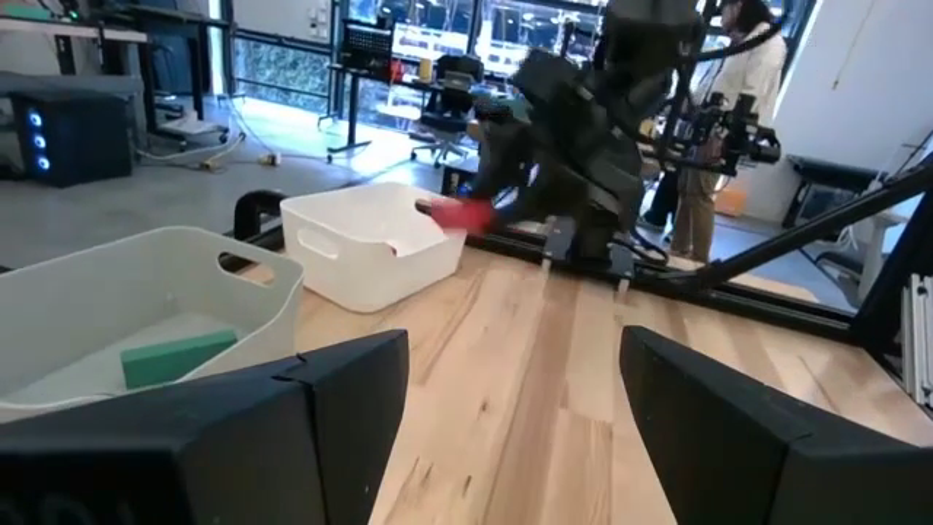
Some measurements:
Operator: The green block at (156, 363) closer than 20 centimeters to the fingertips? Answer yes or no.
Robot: No
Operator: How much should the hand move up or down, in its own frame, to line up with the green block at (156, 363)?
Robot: 11.7 centimeters down
